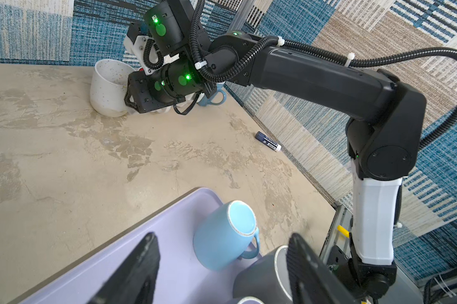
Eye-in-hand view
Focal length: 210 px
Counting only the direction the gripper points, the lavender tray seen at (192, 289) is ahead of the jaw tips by 5.0 in.
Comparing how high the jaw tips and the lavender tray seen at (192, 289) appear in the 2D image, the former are higher.
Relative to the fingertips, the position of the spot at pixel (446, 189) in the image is higher.
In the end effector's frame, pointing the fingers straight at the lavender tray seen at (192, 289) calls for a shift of 2.0 in left and 11.0 in down.
